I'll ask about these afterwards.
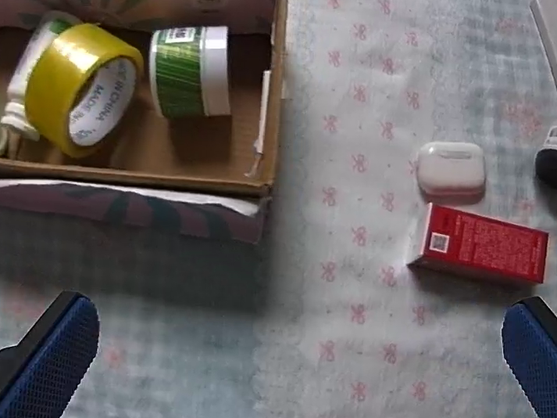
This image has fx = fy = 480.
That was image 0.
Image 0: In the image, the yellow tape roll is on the left.
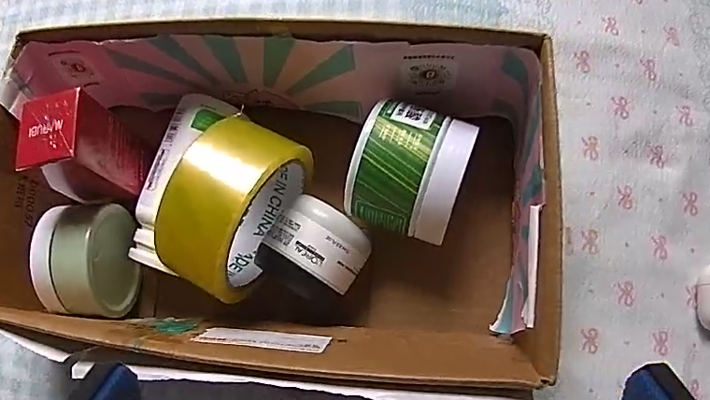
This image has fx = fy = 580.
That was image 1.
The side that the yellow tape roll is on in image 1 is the left.
